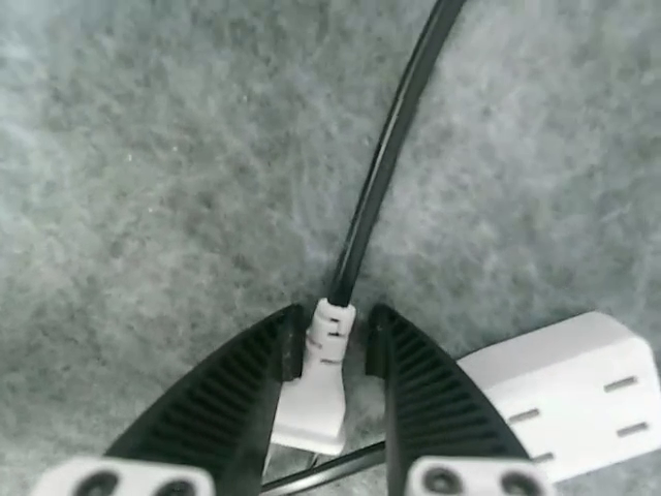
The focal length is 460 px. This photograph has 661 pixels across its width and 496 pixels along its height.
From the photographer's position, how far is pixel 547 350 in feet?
0.36

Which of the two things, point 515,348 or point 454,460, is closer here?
point 454,460

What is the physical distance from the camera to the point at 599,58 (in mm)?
100

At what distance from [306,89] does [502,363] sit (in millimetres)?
79

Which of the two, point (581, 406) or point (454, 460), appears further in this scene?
point (581, 406)

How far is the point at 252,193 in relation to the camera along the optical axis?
11.1 cm

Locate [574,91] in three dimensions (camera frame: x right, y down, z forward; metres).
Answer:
(0.051, -0.034, 0.102)

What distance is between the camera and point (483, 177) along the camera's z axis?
0.355ft

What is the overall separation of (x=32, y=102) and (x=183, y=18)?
0.04 m

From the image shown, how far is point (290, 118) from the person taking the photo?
0.10 metres

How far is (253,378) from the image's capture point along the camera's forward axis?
0.321 feet

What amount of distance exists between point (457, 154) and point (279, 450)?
0.10 meters

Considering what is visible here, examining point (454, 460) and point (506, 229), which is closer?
point (454, 460)

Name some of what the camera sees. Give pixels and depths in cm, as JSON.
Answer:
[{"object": "plug", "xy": [315, 398], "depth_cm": 11.9}]

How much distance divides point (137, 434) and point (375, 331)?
0.177ft

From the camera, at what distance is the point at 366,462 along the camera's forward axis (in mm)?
124

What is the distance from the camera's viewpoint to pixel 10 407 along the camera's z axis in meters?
0.13

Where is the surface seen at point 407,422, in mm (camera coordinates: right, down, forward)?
(12, 33, 88)
